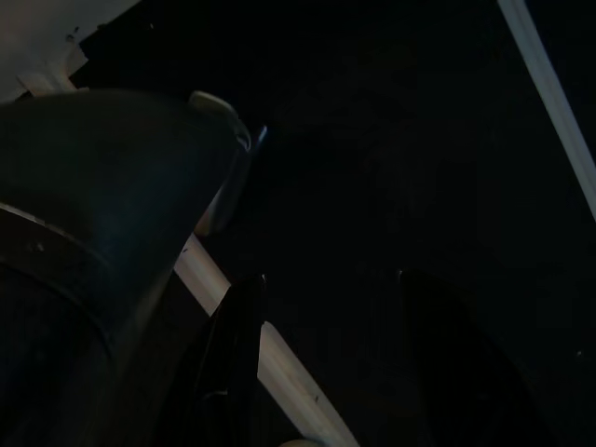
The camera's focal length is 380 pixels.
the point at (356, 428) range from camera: 55.3 centimeters.
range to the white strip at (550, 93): 46.5 centimeters.
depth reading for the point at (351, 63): 47.0 centimeters.
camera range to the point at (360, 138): 48.4 centimeters.
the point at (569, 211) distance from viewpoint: 51.1 centimeters.
